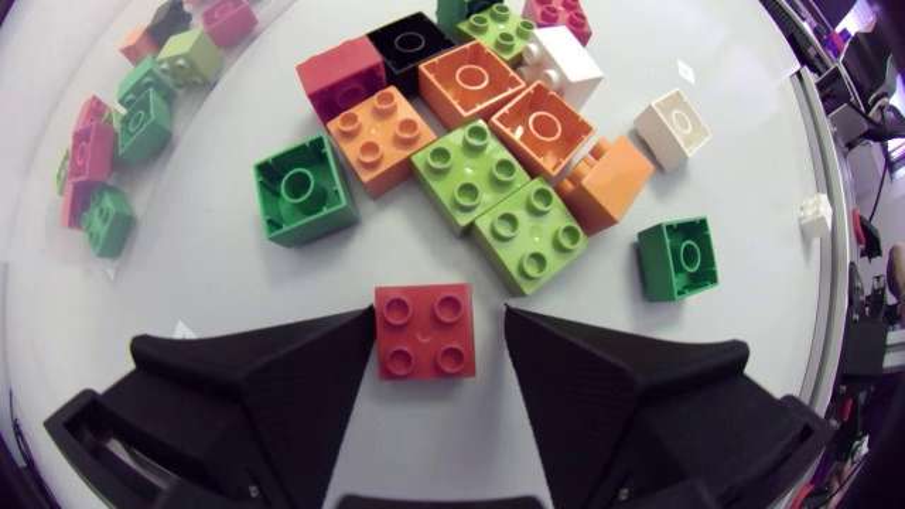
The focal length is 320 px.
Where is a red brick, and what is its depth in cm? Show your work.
Position in the image: (423, 352)
Edge pixels: (376, 334), (472, 329)
Size in the image = √((472 − 376)² + (334 − 329)²) = 96 px
Real size ≈ 3.1 cm
Distance = focal length × real size ÷ size in the image = 320 × 3.1 ÷ 96 = 10.3 cm
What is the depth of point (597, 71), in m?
0.110
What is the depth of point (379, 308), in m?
0.099
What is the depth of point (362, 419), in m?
0.108
